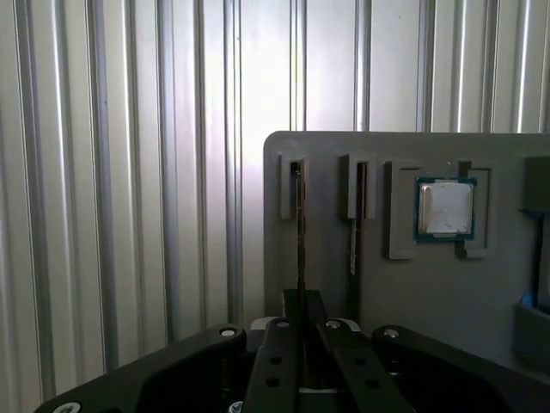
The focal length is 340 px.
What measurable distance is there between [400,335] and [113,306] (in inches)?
6.87

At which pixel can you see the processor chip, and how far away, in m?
(444, 208), 0.193 m

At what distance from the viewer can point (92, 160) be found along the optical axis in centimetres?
20.2

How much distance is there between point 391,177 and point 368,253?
0.05 metres

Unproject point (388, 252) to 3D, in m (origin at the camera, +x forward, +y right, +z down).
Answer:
(0.197, 0.066, 0.024)

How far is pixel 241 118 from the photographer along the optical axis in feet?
0.67

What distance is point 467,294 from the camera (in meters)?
0.21

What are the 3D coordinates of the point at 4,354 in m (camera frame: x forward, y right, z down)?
(0.210, -0.169, 0.089)

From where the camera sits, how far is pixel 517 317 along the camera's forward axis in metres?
0.21

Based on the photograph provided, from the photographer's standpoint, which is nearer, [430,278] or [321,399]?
[321,399]

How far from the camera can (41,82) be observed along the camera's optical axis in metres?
0.20

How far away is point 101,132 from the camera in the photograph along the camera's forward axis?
0.20 metres

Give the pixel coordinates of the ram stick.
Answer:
(297, 224)

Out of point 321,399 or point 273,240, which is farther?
point 273,240

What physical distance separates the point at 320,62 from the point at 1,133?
193mm

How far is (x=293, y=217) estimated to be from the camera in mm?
199

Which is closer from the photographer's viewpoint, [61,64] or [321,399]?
[321,399]

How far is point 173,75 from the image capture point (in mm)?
199

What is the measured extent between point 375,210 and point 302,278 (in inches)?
2.57
